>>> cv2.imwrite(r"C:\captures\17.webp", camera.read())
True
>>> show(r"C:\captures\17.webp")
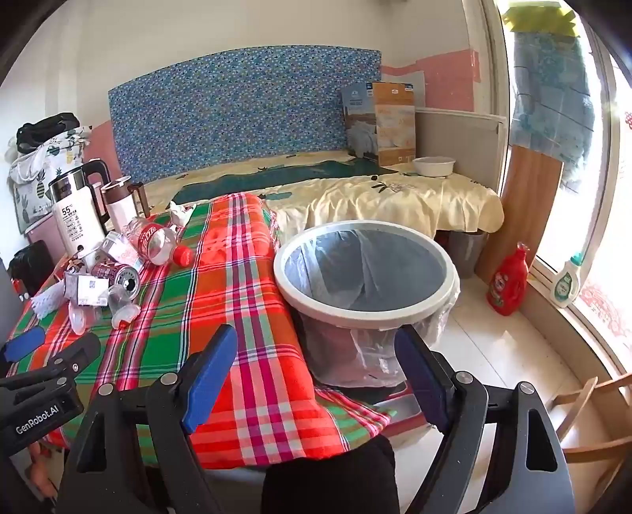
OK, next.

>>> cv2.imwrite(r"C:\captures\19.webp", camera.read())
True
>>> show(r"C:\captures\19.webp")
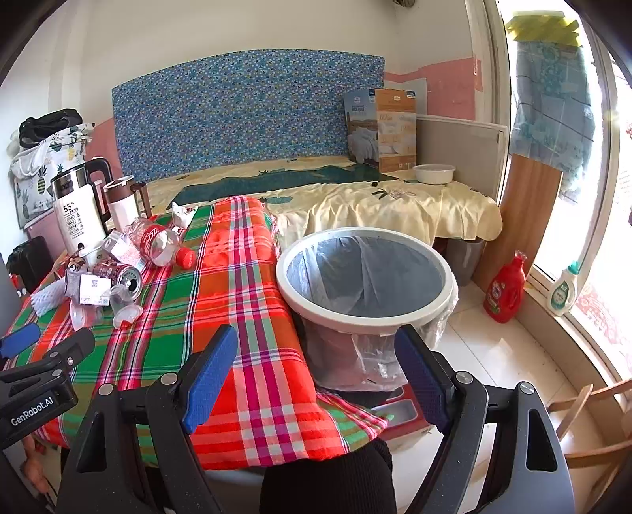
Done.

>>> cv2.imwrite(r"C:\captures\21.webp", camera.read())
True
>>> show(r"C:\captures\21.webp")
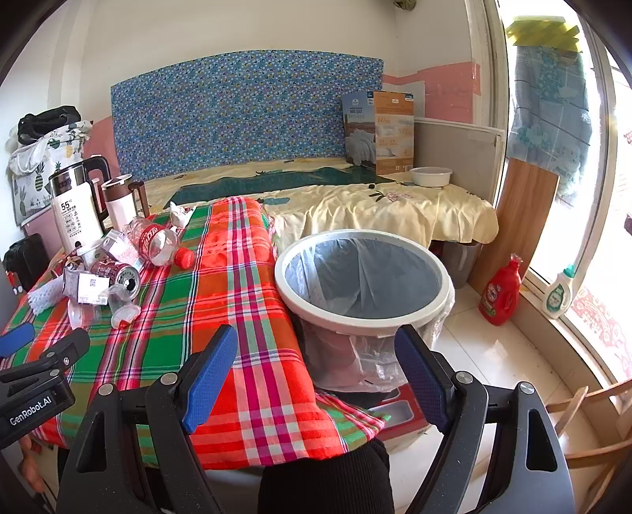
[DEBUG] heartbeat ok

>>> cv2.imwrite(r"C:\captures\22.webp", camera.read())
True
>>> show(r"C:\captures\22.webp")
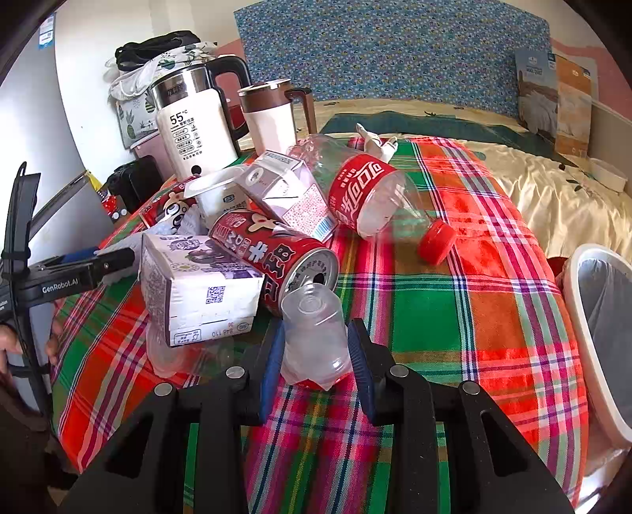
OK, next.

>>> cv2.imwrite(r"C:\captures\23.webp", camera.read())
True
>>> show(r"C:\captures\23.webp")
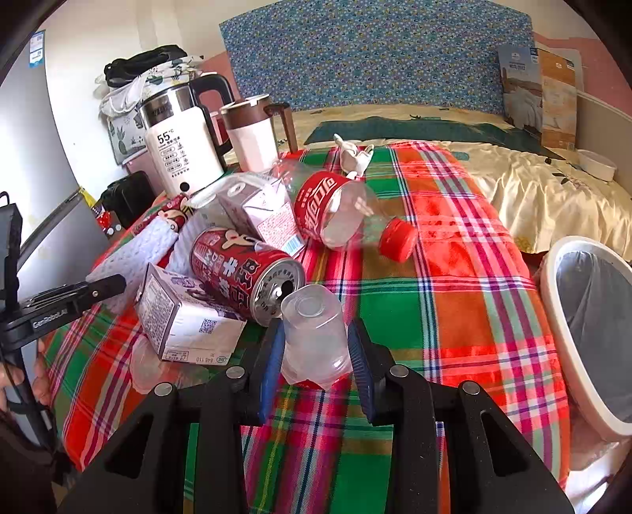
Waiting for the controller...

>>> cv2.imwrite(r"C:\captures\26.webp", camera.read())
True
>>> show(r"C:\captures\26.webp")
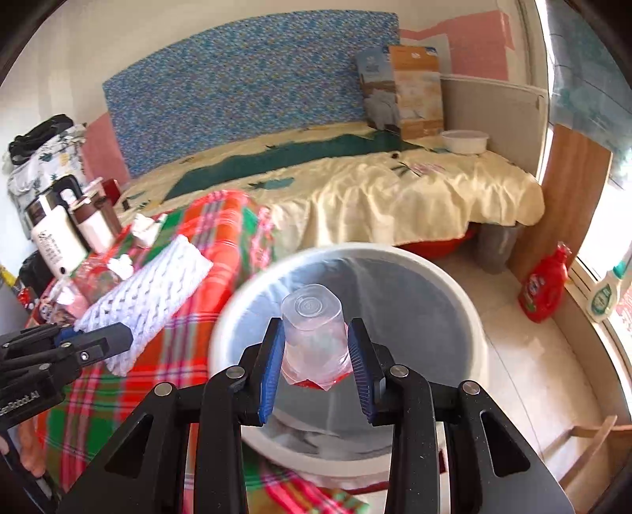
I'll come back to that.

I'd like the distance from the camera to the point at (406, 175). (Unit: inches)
24.4 inches
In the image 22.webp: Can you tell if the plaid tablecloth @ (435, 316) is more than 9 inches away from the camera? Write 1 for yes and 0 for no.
0
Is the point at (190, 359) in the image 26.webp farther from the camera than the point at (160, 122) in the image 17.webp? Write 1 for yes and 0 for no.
0
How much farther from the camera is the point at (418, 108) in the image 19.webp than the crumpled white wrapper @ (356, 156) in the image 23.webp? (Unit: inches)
39.1 inches
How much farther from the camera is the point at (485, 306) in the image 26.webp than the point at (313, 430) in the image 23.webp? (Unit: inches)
25.0 inches
